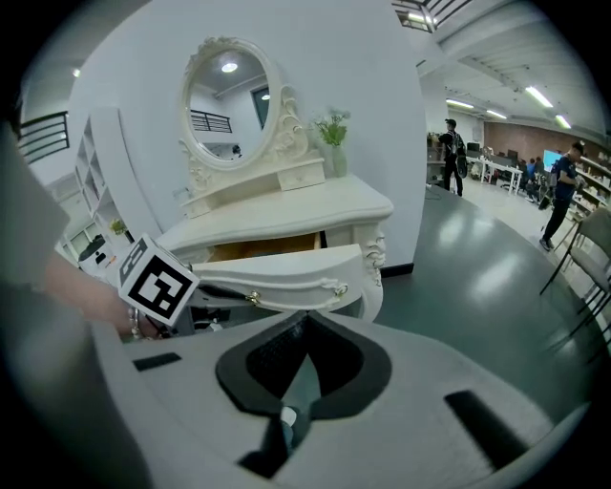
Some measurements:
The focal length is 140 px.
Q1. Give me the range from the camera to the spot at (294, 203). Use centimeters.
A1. approximately 37.8 cm

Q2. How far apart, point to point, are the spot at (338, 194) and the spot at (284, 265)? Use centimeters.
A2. approximately 24.4 cm

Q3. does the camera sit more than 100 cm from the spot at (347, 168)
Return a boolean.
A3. false

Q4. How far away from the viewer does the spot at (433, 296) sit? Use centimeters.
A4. approximately 71.4 cm

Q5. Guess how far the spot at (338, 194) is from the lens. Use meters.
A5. approximately 0.364 m

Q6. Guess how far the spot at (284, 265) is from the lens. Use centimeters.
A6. approximately 22.7 cm

